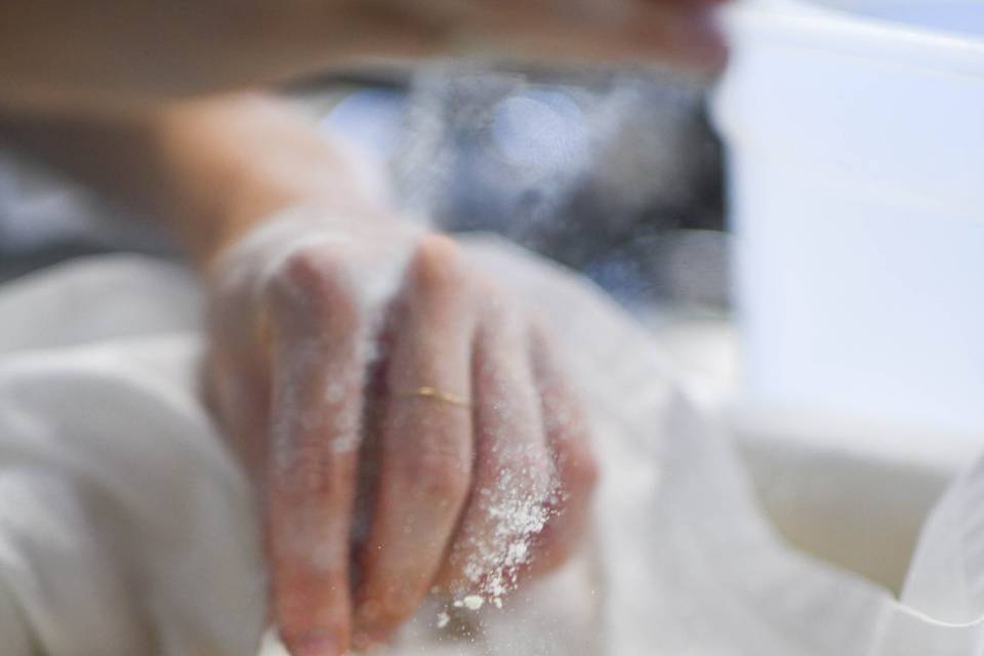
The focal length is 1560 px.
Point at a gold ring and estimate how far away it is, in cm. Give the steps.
Location: (438, 397)
Opposite edges: (400, 395), (470, 402)
Apparent span = sqrt((470 - 400)**2 + (402 - 395)**2) = 70 px
Real span ~ 1.7 cm
Distance from the camera = focal length * real span / apparent span = 1560 * 1.7 / 70 = 37.9 cm
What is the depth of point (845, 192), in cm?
46.0
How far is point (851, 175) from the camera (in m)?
0.453
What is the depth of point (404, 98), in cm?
53.4
